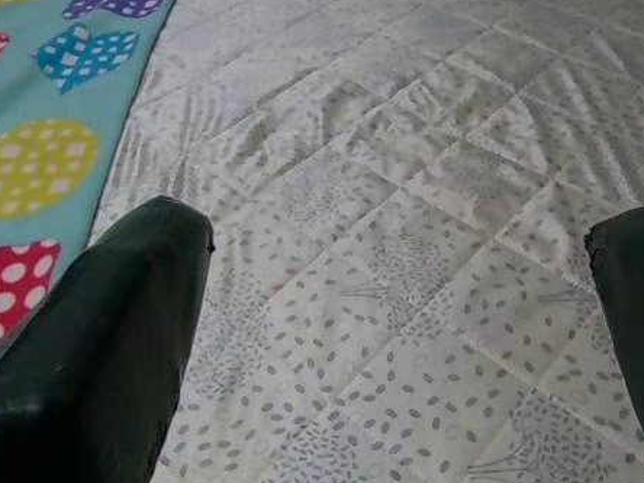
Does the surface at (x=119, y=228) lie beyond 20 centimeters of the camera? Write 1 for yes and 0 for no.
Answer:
0
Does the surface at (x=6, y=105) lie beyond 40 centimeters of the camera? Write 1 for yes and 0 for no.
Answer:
1
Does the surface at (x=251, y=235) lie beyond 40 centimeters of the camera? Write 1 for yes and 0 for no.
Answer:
1
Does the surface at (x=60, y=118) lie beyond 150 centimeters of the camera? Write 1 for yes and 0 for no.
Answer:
0
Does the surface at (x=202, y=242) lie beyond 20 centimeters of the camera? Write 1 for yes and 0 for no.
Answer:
0
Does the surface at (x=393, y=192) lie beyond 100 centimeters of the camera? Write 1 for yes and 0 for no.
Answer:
0
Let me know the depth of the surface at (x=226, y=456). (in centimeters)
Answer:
41.7 centimeters
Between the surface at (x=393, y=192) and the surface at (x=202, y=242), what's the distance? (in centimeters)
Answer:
47.1 centimeters
